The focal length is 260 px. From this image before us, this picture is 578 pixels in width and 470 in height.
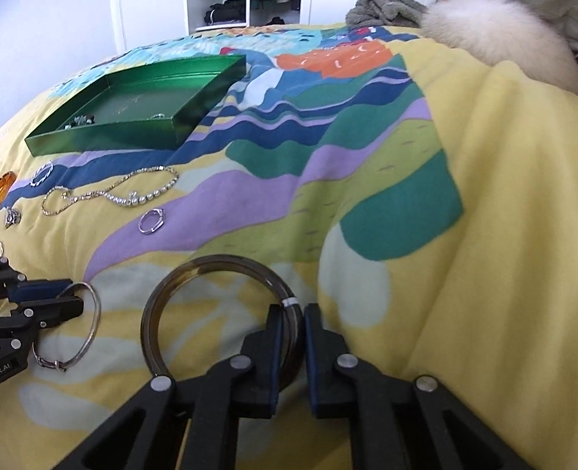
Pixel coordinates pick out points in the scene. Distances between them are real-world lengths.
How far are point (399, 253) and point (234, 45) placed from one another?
2.063ft

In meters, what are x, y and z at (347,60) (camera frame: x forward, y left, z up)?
(0.292, -0.079, 0.241)

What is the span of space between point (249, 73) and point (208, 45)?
32.3cm

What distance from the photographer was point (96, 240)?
14.8 cm

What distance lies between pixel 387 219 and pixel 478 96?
8.9 centimetres

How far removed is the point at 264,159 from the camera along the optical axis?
183mm

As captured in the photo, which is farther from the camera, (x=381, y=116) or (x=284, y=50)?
(x=284, y=50)

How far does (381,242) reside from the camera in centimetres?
10.0

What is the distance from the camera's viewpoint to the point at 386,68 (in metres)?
0.202

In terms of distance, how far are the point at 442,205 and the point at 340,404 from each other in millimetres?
77

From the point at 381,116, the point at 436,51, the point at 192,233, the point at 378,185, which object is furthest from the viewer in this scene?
the point at 436,51

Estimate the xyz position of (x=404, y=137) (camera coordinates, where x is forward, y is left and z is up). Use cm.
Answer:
(12.4, -6.2, 5.3)

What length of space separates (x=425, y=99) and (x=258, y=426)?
7.73 inches

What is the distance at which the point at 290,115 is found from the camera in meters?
0.217

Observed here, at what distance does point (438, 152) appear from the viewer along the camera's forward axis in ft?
0.352

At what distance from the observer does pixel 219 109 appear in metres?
0.255

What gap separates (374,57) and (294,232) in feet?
0.878

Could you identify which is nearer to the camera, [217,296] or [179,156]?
[217,296]

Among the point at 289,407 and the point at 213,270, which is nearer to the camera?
the point at 289,407

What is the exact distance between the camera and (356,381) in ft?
0.213

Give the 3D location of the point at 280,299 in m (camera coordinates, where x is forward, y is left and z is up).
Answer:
(0.109, 0.004, -0.028)

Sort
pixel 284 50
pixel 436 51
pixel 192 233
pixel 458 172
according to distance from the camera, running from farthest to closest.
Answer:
1. pixel 284 50
2. pixel 436 51
3. pixel 192 233
4. pixel 458 172

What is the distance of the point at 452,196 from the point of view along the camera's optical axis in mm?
83
